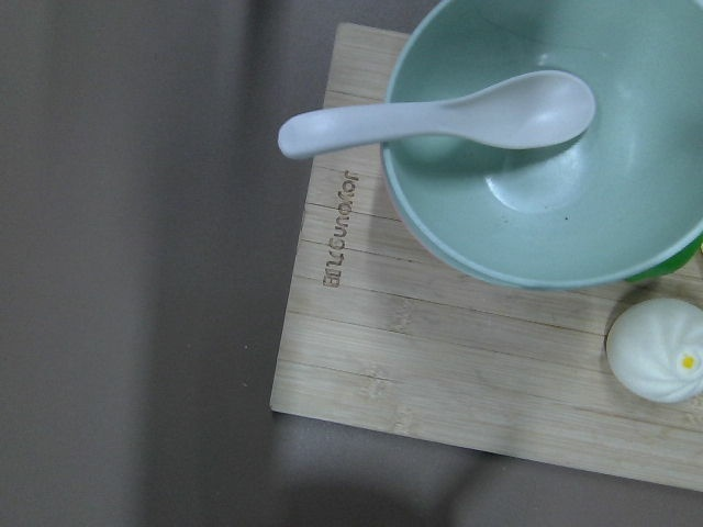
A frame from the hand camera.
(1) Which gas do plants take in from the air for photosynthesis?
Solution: Carbon dioxide
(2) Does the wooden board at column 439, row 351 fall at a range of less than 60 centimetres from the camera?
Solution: yes
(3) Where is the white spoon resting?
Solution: The white spoon is resting in the bowl, with its handle sticking out over the rim.
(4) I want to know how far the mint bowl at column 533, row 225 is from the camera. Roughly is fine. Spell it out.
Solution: twenty-five centimetres
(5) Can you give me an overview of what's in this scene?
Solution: A pale wooden board lies on a dark grey surface, with a mint-coloured bowl holding a white spoon on it. Near the right edge is a round white object shaped like a steamed bun with a yellow dot, and a bit of something bright green peeks out from behind the bowl.
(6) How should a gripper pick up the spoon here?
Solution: Grip it gently by the handle where it overhangs the rim, then lift it straight up so it doesn't tip the bowl.
